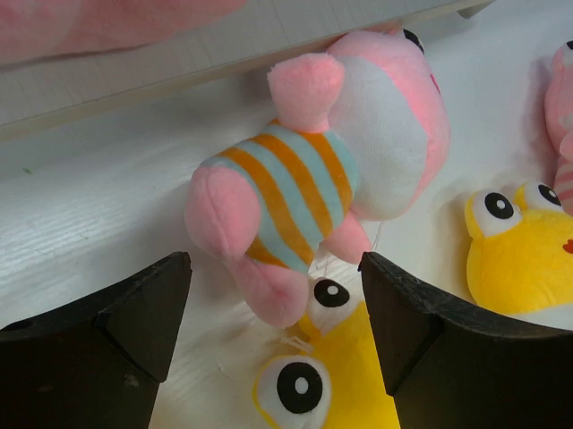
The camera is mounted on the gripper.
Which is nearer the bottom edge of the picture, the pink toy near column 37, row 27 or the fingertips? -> The fingertips are closer to the bottom edge than the pink toy near column 37, row 27.
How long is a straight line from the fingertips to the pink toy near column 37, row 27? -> The gap is 10.8 cm.
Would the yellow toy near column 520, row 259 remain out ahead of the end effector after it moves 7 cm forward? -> No.
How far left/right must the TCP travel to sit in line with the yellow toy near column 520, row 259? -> About 17.3 cm right, I think.
